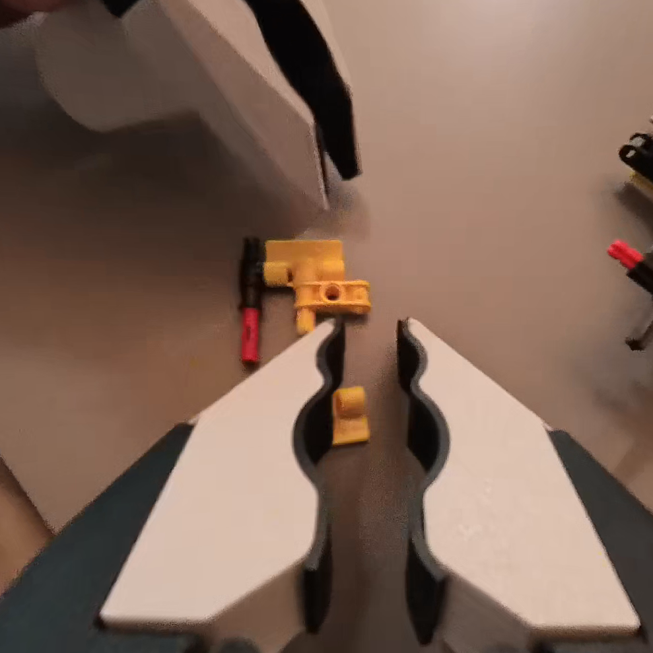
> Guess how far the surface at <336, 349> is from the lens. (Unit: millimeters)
123 mm
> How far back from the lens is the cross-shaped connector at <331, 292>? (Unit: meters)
0.166 m
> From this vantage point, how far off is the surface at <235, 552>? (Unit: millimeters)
71 mm
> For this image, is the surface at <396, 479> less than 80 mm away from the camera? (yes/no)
No
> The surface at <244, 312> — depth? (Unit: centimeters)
16.3 cm
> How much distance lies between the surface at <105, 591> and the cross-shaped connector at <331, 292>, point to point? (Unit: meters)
0.113 m
